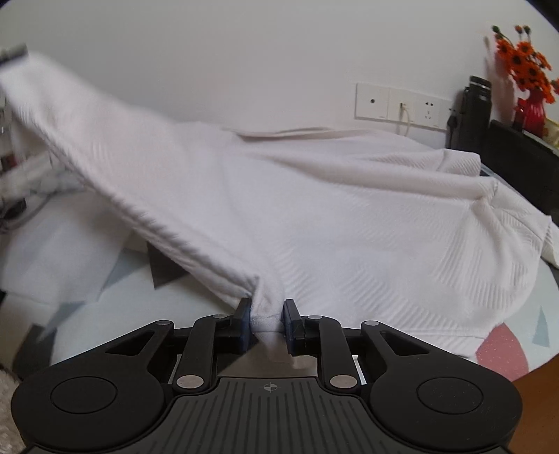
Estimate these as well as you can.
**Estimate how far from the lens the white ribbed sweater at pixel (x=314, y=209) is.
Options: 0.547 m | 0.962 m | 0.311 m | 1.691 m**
0.311 m

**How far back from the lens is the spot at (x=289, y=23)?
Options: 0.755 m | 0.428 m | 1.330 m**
0.428 m

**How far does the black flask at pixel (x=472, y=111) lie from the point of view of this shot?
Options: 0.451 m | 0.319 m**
0.451 m

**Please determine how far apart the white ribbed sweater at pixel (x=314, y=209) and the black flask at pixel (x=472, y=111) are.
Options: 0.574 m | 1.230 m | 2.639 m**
0.574 m

